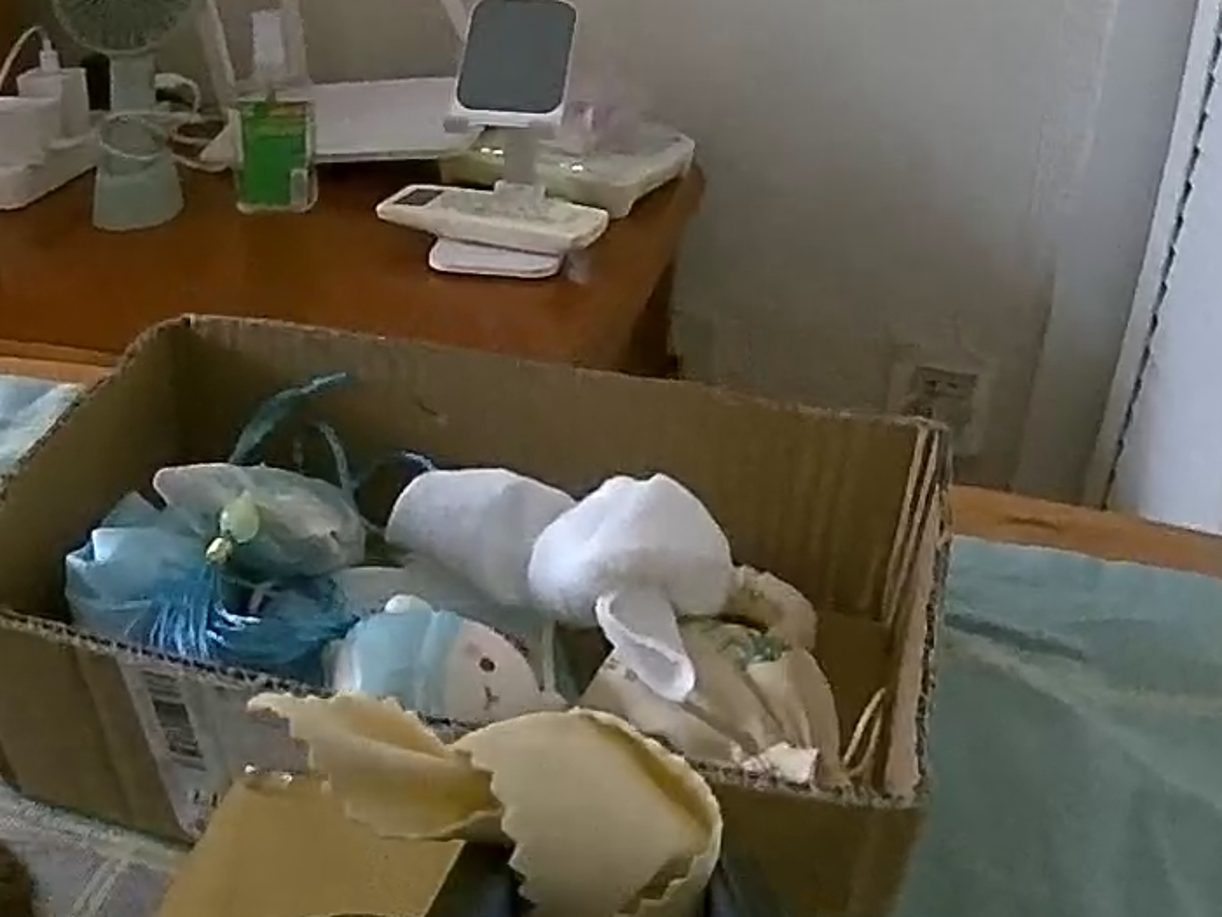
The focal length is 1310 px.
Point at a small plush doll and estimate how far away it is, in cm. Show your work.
Pixel: (449, 662)
Opposite edges: (346, 635), (563, 701)
Size in pixels = √((563 - 346)² + (701 - 635)²) = 227 px
Actual size ≈ 5.1 cm
Distance = focal length · actual size / size in pixels = 1310 · 5.1 / 227 = 29.4 cm
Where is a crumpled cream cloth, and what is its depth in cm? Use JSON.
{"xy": [589, 793], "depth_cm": 13.4}
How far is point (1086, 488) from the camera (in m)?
0.971
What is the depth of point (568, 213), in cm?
72.6
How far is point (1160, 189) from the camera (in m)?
0.845
